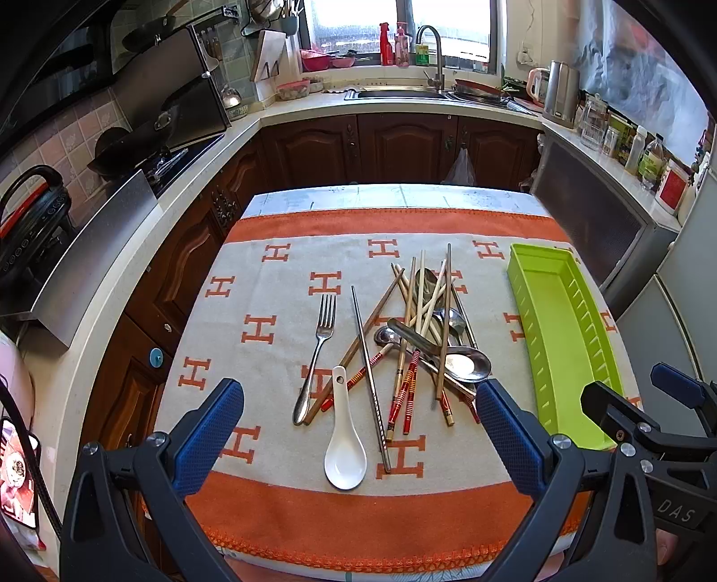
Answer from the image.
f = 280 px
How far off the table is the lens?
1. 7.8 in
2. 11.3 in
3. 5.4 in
2.
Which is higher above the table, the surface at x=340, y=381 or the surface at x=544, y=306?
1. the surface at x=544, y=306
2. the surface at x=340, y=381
2.
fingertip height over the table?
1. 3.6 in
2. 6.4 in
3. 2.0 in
2.
